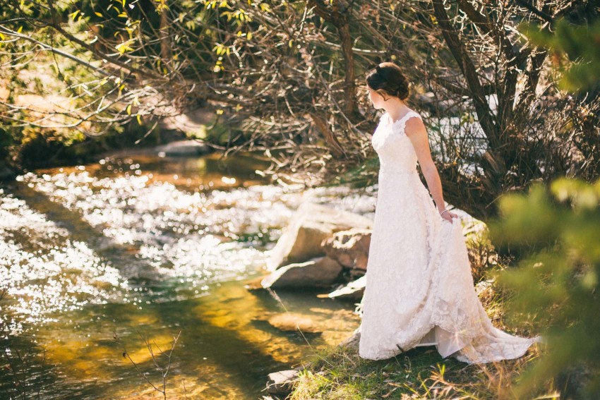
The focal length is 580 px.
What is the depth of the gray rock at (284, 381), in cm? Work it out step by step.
Opposite edges: (267, 378), (299, 373)
Real span ≈ 27.3 cm
Apparent span = √((299 - 267)² + (378 - 373)²) = 32 px
Distance from the camera = focal length · real span / apparent span = 580 · 27.3 / 32 = 494.8 cm
